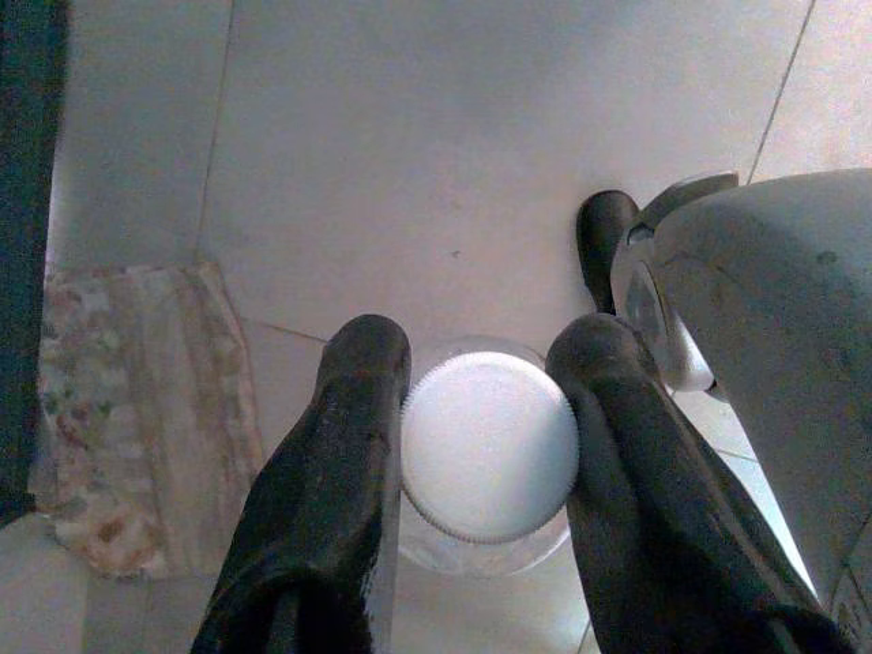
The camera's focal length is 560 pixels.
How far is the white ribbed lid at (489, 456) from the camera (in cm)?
8.2
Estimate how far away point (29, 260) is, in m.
0.654
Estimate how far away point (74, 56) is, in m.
0.621
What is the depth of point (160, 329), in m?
0.671
